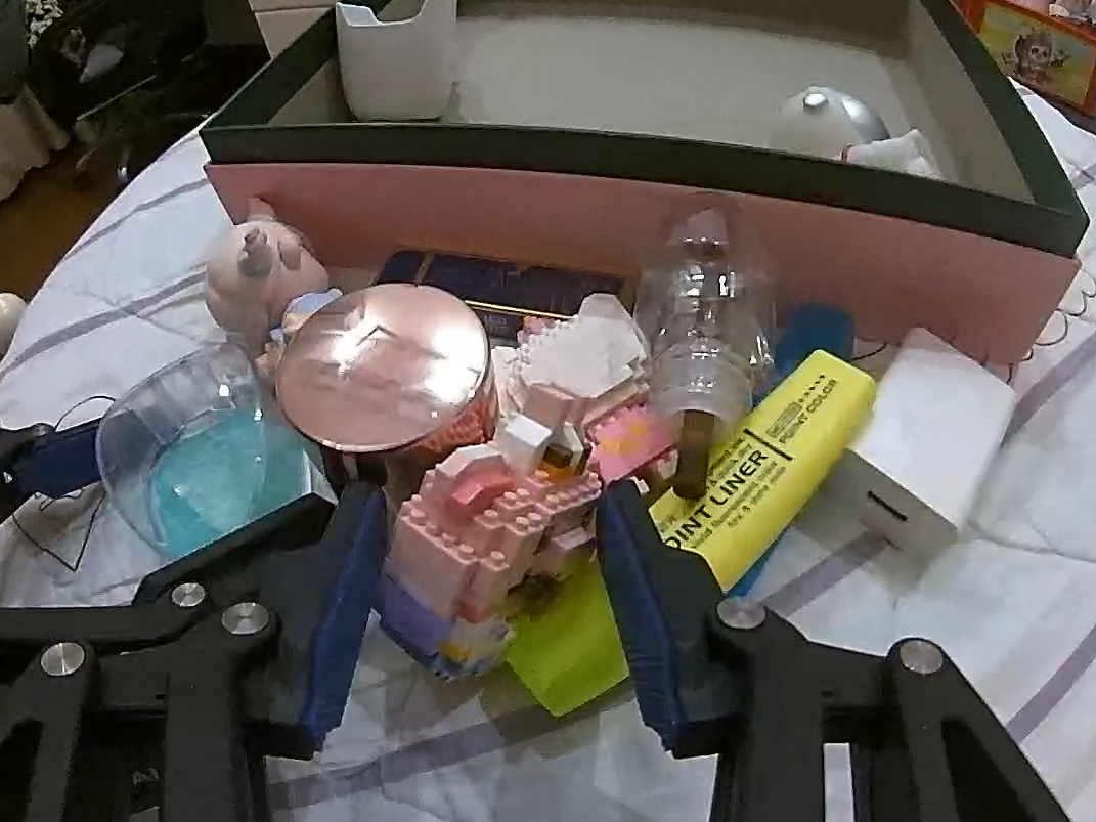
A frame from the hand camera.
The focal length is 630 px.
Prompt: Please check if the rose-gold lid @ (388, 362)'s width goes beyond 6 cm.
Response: No.

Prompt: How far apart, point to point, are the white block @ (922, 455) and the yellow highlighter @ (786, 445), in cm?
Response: I get 3.9 cm.

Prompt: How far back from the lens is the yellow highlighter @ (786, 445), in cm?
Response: Close to 12.4 cm.

